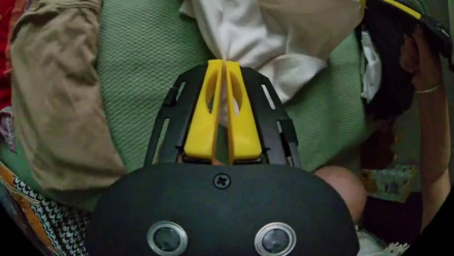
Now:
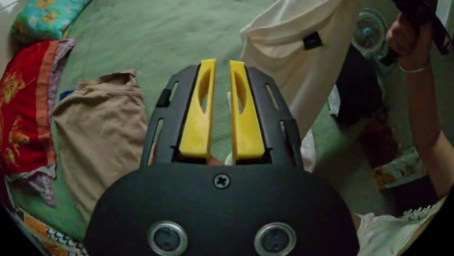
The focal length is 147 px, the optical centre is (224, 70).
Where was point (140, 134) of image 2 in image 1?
[80, 65]
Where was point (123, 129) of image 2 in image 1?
[61, 57]
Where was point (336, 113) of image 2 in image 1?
[369, 98]
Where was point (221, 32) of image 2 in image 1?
out of view
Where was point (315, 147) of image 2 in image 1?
[335, 134]
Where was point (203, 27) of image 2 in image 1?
out of view
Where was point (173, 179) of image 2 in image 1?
on the gripper
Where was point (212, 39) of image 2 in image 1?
out of view
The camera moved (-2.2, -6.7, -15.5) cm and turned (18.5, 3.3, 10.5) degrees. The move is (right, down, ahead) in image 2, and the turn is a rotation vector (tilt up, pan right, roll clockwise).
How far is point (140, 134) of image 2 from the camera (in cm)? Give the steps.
Same point in image 1: (80, 65)
Lens distortion: too large to triangulate
Estimated depth ≈ 28.4 cm
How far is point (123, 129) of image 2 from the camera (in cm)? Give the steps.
Same point in image 1: (61, 57)
Lens distortion: too large to triangulate
Estimated depth ≈ 26.7 cm
